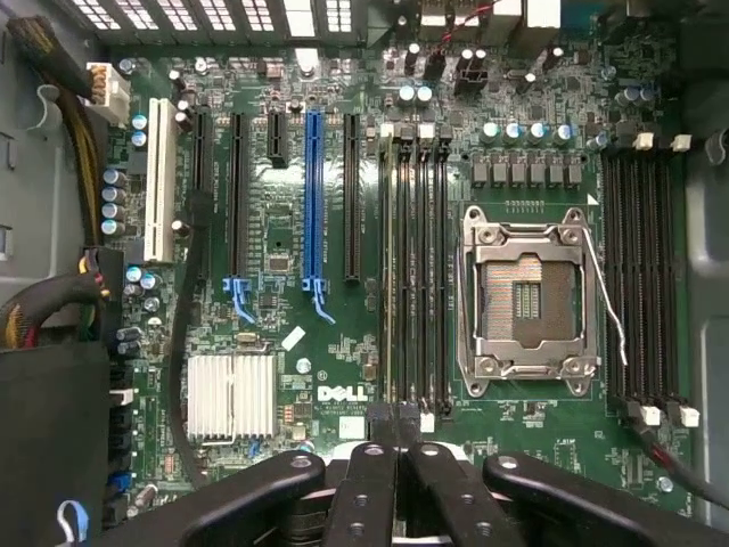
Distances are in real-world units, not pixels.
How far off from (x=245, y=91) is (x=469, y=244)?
0.151 metres

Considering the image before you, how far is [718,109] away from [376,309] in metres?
0.207

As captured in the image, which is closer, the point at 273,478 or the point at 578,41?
the point at 273,478

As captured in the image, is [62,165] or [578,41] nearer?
[62,165]

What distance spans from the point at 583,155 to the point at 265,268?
0.189 m

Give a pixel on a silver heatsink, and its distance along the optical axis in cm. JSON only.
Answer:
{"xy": [232, 396], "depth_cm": 23.5}

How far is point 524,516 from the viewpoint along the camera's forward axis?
0.096m

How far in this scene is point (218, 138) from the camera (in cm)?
24.8

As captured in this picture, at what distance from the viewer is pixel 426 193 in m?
0.246

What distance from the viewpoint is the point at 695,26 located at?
246 mm

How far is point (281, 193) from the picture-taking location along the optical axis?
0.248m

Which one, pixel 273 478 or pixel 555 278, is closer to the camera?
pixel 273 478

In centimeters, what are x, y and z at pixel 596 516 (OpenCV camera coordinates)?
(4.3, 4.4, 8.2)

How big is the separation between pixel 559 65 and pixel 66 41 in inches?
10.42

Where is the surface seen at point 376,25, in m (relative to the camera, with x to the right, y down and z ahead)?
(0.007, -0.142, 0.249)

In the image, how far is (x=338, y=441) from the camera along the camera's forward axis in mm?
241

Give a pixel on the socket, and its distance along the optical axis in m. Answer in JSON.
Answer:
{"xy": [525, 298], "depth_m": 0.244}

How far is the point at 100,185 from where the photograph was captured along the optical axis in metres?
0.240

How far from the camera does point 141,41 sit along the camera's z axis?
0.247 metres
